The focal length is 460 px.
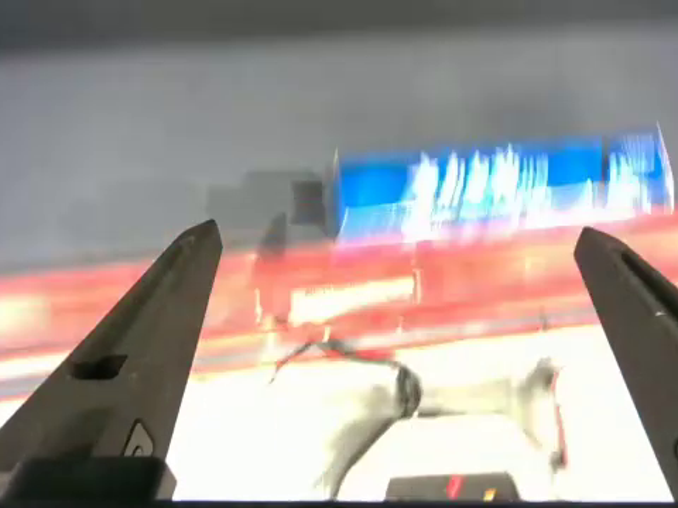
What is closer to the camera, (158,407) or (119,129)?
(158,407)

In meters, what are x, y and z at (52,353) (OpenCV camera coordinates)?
(-0.155, 0.054, 0.259)

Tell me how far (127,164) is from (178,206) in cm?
4.0

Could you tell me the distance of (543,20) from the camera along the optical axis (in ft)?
1.031

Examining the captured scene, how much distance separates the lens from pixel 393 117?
0.288m

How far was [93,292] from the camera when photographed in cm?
25.7

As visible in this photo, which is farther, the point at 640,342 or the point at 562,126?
the point at 562,126

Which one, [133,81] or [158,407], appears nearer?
[158,407]

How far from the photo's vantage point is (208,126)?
28.2 cm

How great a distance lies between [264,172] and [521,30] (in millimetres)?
203

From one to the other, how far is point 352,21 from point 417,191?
149 millimetres

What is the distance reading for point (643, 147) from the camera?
241 millimetres

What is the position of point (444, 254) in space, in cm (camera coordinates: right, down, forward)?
(6.4, 0.1, 27.8)

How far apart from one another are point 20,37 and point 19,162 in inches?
3.32

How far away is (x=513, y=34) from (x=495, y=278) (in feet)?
0.556

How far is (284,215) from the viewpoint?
0.270 meters

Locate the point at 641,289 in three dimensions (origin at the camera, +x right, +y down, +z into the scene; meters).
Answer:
(0.062, 0.007, 0.090)

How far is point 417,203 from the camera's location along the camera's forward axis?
0.750 ft

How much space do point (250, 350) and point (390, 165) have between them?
131mm

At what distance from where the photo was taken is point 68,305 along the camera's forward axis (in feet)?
0.847

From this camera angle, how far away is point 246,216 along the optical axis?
0.880 ft
